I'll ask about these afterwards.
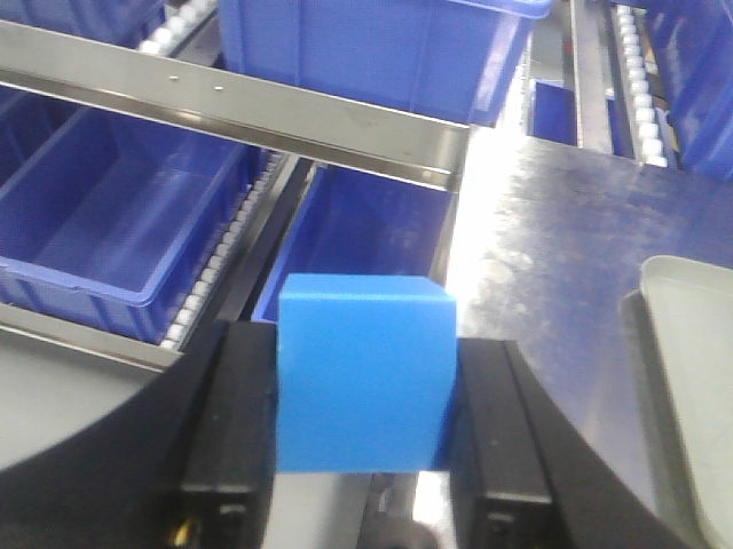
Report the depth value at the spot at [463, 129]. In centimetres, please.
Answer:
It's 63.0 cm away.
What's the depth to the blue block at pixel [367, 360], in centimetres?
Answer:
It's roughly 10.4 cm from the lens.
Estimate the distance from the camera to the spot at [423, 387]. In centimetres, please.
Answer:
The spot at [423, 387] sits about 10.6 cm away.
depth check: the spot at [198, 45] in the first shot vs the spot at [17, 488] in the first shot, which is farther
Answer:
The spot at [198, 45] in the first shot sits farther back.
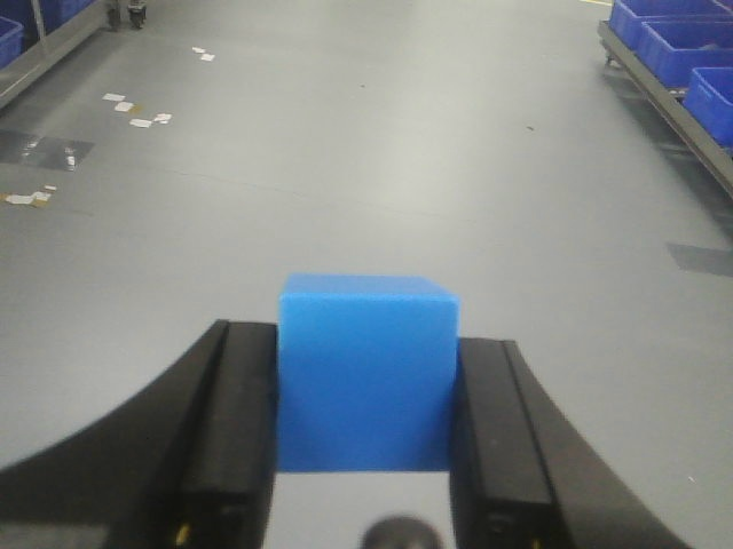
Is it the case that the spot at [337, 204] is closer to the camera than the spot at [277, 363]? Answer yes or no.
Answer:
No.
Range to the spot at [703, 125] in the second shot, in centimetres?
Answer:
About 204.0 cm.
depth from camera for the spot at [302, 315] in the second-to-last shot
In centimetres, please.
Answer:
I'd say 10.1 cm.
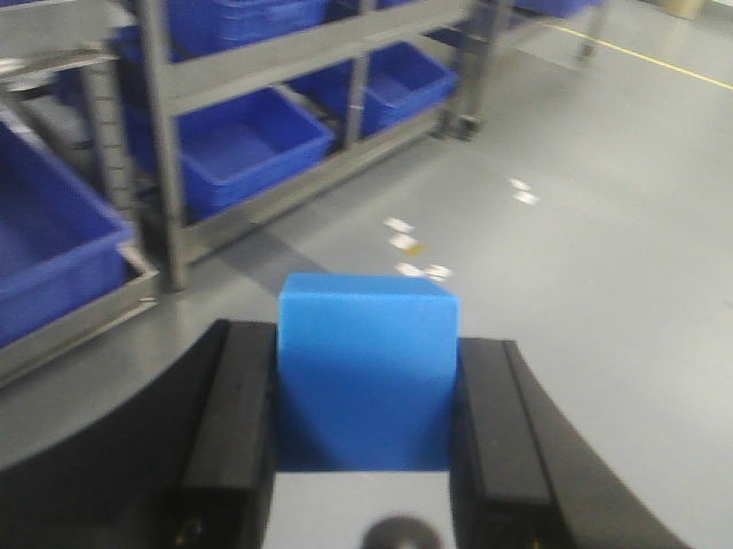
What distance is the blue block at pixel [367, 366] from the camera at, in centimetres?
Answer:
That's 10.5 cm.
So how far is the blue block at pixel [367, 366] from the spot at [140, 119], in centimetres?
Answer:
Somewhere around 125.0 cm.
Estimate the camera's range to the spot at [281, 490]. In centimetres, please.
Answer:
Approximately 106.0 cm.
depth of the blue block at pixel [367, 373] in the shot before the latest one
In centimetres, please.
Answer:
It's 11.7 cm away.
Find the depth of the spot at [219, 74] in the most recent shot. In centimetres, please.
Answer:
Close to 119.5 cm.
